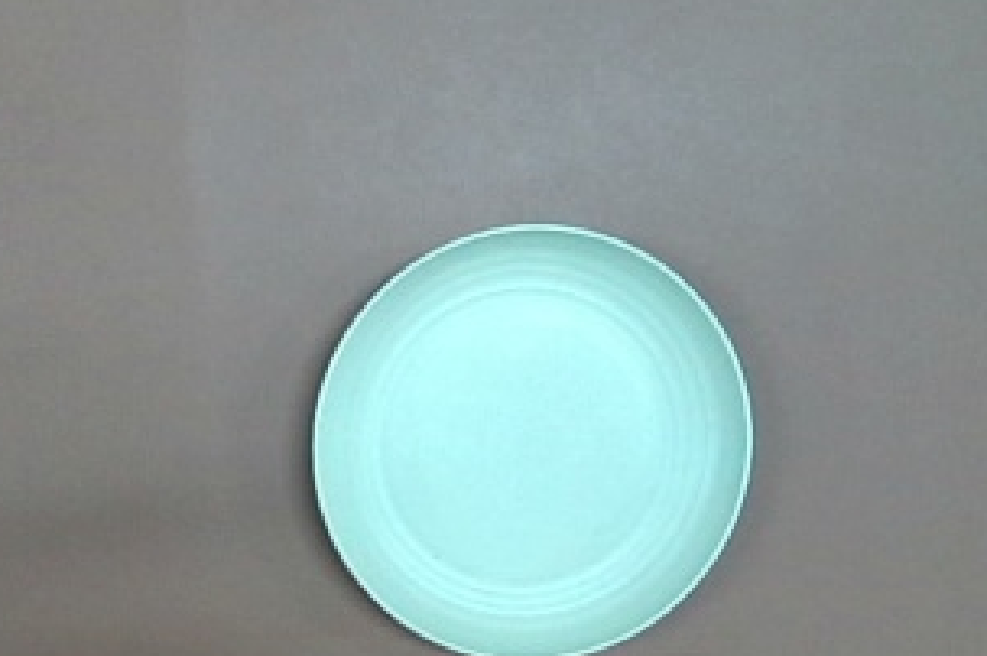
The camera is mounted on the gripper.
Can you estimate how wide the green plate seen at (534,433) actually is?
22.8 cm

